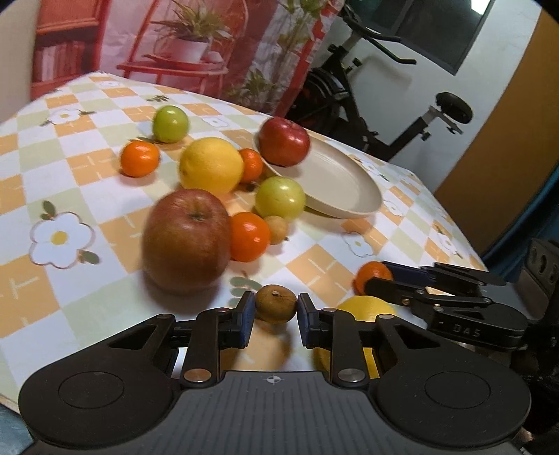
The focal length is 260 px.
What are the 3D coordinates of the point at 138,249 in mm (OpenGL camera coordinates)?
(-101, -9, -176)

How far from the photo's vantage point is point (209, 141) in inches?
8.43

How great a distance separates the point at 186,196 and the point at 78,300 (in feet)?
0.324

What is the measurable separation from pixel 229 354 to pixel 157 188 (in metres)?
0.164

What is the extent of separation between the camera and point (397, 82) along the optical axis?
1.221 m

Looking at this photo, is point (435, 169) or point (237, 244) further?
point (435, 169)

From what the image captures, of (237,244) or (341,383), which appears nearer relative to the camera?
(341,383)

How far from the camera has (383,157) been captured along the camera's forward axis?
1.204 meters

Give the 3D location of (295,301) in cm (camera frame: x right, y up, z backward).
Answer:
(1.2, -3.9, -15.2)

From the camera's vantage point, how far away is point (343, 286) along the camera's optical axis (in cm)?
23.3

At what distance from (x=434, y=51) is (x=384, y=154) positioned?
2.749 feet

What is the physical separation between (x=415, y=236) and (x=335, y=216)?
6.75 inches

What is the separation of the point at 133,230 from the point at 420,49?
1799 mm

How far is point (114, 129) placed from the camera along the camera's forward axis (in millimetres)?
267

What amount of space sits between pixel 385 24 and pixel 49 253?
198.4 centimetres

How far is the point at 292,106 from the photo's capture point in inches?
54.54

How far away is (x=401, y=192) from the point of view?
48.5 cm

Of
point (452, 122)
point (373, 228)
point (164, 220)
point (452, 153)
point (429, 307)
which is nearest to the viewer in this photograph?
point (164, 220)

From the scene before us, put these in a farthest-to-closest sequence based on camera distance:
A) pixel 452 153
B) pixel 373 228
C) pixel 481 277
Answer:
1. pixel 452 153
2. pixel 373 228
3. pixel 481 277

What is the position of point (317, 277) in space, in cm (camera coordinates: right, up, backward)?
(3.9, -3.6, -22.8)

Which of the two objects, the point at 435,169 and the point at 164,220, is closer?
the point at 164,220

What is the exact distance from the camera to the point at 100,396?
0.145 feet

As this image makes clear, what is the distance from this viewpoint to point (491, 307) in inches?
5.80
